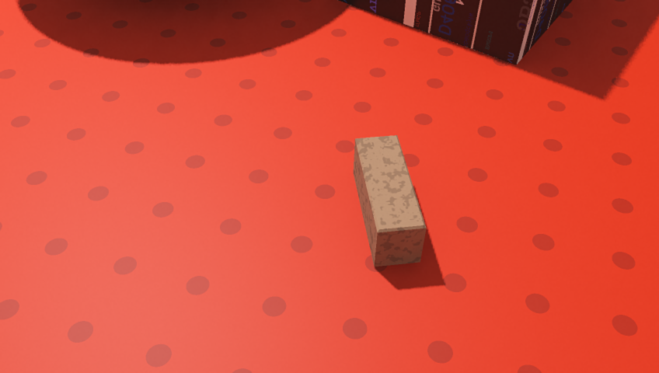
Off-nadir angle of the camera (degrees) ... 45 deg
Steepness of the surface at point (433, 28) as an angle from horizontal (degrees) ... 90 deg
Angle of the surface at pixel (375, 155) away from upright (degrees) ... 90 deg
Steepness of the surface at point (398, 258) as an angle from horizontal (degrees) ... 90 deg
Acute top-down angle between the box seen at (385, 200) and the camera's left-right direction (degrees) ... 83 deg
